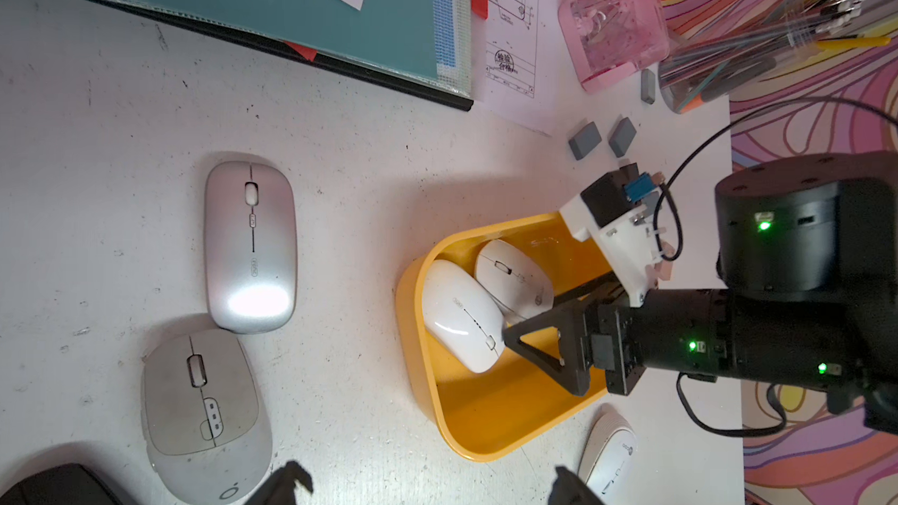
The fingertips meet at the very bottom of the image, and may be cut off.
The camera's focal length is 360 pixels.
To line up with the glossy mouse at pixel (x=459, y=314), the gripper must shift right.
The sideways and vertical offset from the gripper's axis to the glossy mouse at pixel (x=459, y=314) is 3.1 centimetres to the right and 6.6 centimetres down.
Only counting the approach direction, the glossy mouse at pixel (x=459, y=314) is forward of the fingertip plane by 19.8 centimetres.
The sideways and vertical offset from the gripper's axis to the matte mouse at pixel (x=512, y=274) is 8.5 centimetres to the right and 5.3 centimetres down.
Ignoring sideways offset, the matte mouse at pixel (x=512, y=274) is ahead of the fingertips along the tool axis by 24.5 centimetres.
